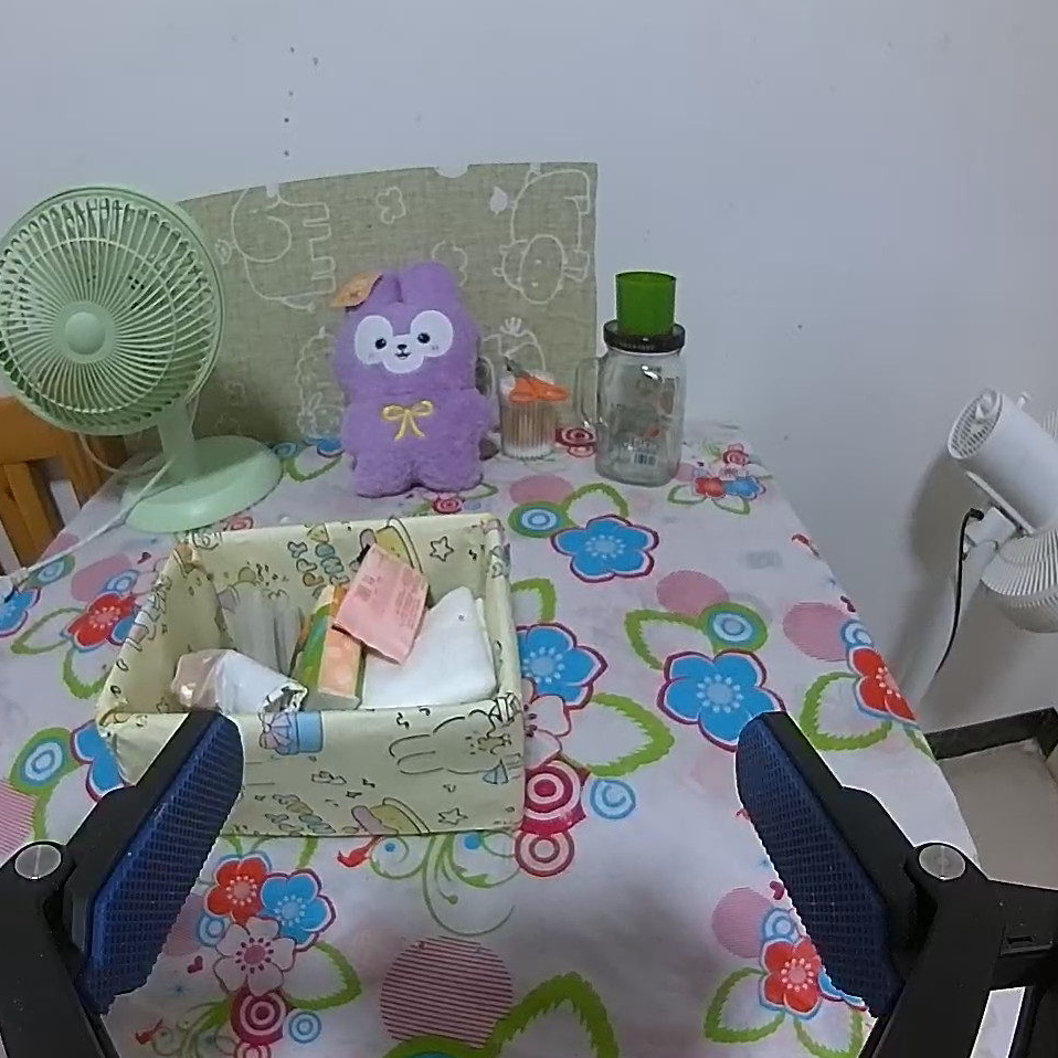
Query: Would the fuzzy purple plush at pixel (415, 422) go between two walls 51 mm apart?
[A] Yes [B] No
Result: [B] No
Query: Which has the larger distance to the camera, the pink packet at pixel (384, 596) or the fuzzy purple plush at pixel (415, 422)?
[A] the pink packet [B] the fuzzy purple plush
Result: [B] the fuzzy purple plush
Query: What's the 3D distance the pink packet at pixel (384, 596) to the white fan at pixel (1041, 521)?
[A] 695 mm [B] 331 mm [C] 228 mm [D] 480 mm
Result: [A] 695 mm
